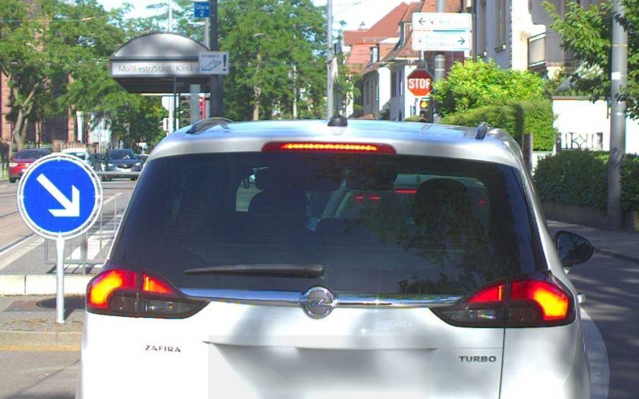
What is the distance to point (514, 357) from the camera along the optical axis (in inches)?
246

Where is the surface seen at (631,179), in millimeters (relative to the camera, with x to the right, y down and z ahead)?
(5591, -347, 34629)

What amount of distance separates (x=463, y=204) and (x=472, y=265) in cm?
21

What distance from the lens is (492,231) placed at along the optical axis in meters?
6.30

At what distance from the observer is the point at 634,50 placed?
1361 inches

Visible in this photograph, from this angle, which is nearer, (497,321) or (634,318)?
(497,321)

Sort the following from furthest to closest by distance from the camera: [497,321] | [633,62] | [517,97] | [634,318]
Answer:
[517,97] → [633,62] → [634,318] → [497,321]

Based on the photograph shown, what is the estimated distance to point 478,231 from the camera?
20.5 feet

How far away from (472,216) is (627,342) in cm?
988

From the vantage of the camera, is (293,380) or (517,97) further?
(517,97)

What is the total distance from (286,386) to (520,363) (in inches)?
30.0

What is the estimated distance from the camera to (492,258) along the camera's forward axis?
6.30 meters

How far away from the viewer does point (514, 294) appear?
20.7ft

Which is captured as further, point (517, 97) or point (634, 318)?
point (517, 97)

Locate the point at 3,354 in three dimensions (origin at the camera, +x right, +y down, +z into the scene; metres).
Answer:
(-2.40, 1.17, 14.65)

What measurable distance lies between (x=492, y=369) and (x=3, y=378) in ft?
23.0

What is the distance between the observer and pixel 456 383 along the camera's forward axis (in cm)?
622

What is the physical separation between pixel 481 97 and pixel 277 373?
1995 inches

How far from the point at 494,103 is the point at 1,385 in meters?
45.9

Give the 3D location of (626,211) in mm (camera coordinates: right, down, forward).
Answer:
(5495, 212, 34631)

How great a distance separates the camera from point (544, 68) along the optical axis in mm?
66889

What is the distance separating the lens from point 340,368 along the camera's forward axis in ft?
20.6

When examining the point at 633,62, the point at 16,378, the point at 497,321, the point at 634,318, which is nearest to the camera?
the point at 497,321
